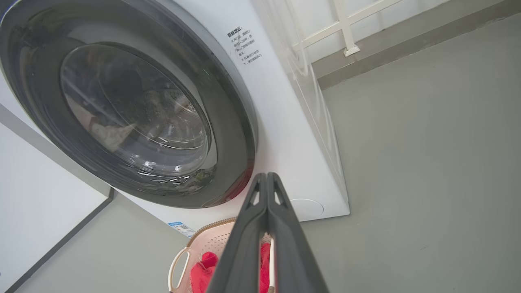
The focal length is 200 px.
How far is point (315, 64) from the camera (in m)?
1.037
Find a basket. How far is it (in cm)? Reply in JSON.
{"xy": [209, 240], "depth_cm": 53.4}
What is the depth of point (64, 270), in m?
1.031
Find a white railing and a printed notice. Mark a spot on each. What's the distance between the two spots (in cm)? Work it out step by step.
White railing: at (348, 19), depth ≈ 85.8 cm
Printed notice: at (248, 54), depth ≈ 26.1 cm
Gap across the image ≈ 59.4 cm
Depth gap = 85.8 − 26.1 = 59.7 cm
Distance = √(gap across the image² + depth gap²) = √(59.4² + 59.7²) = 84.2 cm
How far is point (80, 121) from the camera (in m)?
0.400
